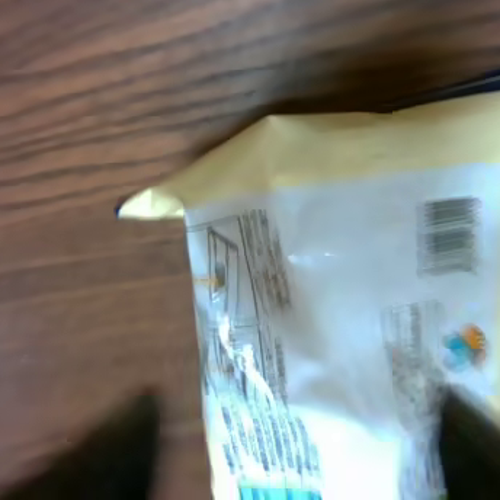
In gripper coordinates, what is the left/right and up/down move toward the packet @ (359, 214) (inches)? The sideways and vertical offset from the gripper's axis to the packet @ (359, 214) is 0.6 inches right and 1.2 inches up.
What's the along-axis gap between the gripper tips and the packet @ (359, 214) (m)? Depth-wise, along the approach, the packet @ (359, 214) lies in front of the fingers by 0.032 metres.
